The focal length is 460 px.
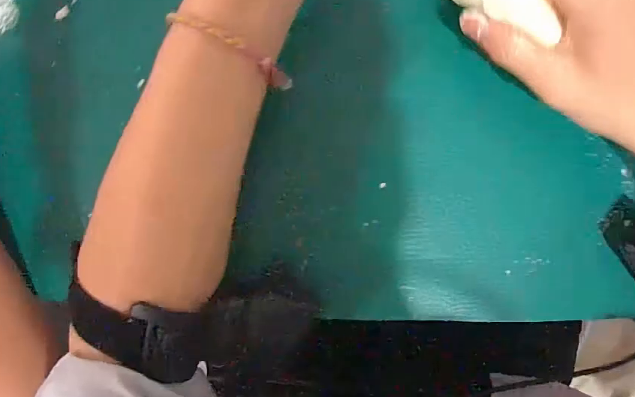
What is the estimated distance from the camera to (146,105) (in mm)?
175

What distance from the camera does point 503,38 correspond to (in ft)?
0.650

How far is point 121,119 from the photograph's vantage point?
0.593 feet

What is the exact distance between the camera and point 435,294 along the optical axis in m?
0.249

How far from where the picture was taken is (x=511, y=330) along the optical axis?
36.6 cm

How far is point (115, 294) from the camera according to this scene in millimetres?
173

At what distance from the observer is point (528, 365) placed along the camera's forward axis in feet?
1.180

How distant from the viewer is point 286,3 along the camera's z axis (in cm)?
18.8

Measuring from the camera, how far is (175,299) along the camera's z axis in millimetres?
190
